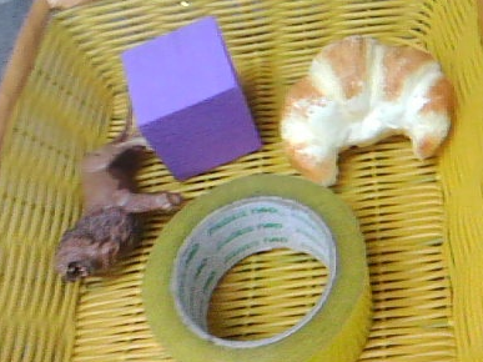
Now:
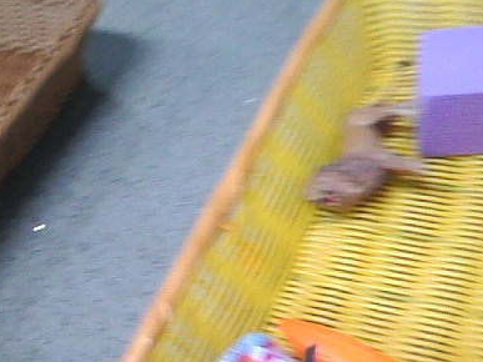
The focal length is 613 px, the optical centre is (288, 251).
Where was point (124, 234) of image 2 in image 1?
out of view
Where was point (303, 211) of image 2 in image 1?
[67, 285]
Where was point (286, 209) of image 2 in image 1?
[41, 297]
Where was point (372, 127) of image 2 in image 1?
[110, 169]
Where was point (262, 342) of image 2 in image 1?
out of view
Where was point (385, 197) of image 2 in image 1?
[154, 238]
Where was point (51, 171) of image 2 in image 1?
out of view
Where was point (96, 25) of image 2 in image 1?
out of view
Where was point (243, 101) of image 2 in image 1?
out of view
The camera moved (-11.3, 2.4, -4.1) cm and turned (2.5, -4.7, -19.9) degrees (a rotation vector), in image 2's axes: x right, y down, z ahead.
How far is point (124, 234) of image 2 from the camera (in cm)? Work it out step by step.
Same point in image 1: out of view, so can't triangulate
Depth ≈ 43.3 cm
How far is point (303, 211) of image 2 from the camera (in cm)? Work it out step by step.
Same point in image 1: (67, 285)
Lens distortion: small
Corrected for the turn = (67, 285) rotated by (-2.5, 4.7, 19.9) degrees = (118, 243)
Parallax in x = 118 − 303 = -185 px
Pixels from centre = 118 − 288 = -170 px
Depth = (focal length × move right − pixels from centre × move ahead) ÷ parallax = (613 × (-11.3) − (-170) × (-4.1)) ÷ (-185) = (-6926.9 − 697) ÷ (-185) = -7623.9 ÷ (-185) = 41.2 cm
